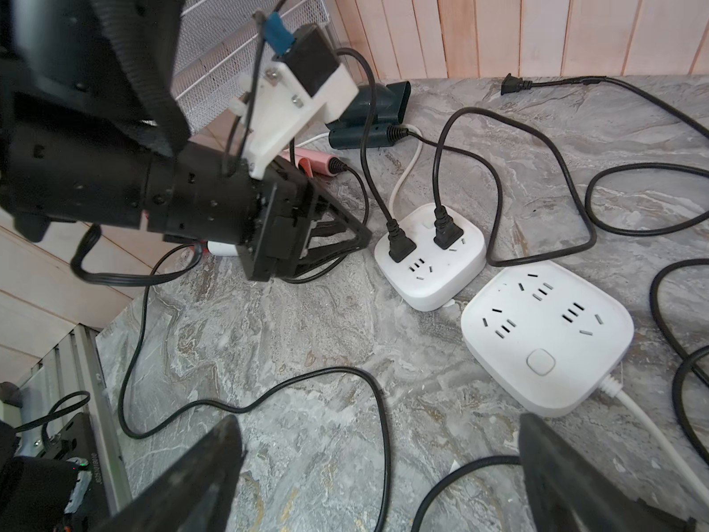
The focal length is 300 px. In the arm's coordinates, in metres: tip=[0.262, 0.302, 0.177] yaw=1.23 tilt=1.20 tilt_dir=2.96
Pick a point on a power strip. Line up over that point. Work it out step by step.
Power strip: at (430, 275)
Spot straight below the gripper: (467, 488)
Gap right in the image ≈ -0.002 m
Gap up in the image ≈ 0.153 m
Image right, in the arm's axes = (cos(yaw), sin(yaw)) = (cos(1.23), sin(1.23)) = (0.334, 0.942)
Image up, in the arm's axes = (-sin(yaw), cos(yaw)) = (-0.942, 0.334)
Move = gap right * image right + gap up * image up = -0.002 * (0.334, 0.942) + 0.153 * (-0.942, 0.334) = (-0.145, 0.049) m
Goal = tip + move = (0.262, 0.302) + (-0.145, 0.049) = (0.117, 0.351) m
Length of the move = sqrt((-0.145)^2 + 0.049^2) = 0.153 m
Lined up to begin with (within 0.02 m)? 0.153 >= 0.02, so no
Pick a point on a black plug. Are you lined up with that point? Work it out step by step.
Black plug: at (448, 231)
Spot straight below the gripper: (467, 488)
Gap right in the image ≈ 0.022 m (as if seen from straight overhead; perspective puts the point's pixel left of the landing spot)
Gap up in the image ≈ 0.185 m
Image right, in the arm's axes = (cos(yaw), sin(yaw)) = (cos(1.23), sin(1.23)) = (0.334, 0.942)
Image up, in the arm's axes = (-sin(yaw), cos(yaw)) = (-0.942, 0.334)
Move = gap right * image right + gap up * image up = 0.022 * (0.334, 0.942) + 0.185 * (-0.942, 0.334) = (-0.167, 0.083) m
Goal = tip + move = (0.262, 0.302) + (-0.167, 0.083) = (0.095, 0.385) m
Length of the move = sqrt((-0.167)^2 + 0.083^2) = 0.186 m
Lined up (within 0.02 m)? 0.186 >= 0.02, so no
